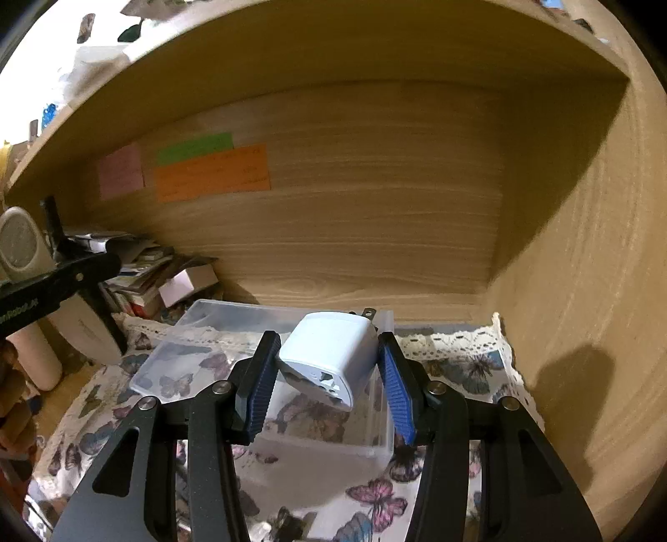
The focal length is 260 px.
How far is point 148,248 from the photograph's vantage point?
14.70 inches

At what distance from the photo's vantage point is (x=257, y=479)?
0.592ft

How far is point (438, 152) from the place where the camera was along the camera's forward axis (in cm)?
27.0

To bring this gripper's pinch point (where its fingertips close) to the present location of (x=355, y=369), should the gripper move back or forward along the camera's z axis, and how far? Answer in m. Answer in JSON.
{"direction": "back", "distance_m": 0.033}

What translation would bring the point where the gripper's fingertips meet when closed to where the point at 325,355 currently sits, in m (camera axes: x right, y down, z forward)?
(-0.002, -0.007, -0.035)

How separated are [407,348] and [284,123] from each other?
0.328 m

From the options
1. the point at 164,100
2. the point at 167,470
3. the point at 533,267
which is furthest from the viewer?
the point at 533,267

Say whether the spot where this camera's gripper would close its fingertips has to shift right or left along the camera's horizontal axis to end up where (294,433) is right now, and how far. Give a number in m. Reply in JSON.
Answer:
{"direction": "left", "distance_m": 0.035}

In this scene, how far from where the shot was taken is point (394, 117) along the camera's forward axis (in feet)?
0.846

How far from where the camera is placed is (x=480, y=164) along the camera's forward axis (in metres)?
0.263

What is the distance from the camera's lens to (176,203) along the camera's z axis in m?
0.351

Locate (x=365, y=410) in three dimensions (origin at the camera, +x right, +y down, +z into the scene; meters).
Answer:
(0.041, 0.144, 0.249)

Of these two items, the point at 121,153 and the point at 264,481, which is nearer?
the point at 264,481

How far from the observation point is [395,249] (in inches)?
13.52

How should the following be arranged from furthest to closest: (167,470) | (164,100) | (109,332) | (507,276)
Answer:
(109,332)
(507,276)
(164,100)
(167,470)

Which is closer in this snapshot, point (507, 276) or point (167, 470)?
point (167, 470)

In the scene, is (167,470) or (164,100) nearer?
(167,470)

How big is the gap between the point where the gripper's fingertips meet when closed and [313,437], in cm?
15.8

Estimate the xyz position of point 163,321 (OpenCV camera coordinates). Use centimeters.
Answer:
(-25.4, 6.9, 33.6)

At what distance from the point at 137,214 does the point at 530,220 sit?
0.596 m

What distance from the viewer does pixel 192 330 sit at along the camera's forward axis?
331 mm

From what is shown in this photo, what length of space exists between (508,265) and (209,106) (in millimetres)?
444

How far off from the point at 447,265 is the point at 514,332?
0.450ft

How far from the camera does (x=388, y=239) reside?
33.8cm

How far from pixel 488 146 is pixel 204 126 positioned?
0.382m

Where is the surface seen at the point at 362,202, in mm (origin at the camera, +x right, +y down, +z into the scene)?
(45, -95, 320)

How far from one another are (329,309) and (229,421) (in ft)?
1.133
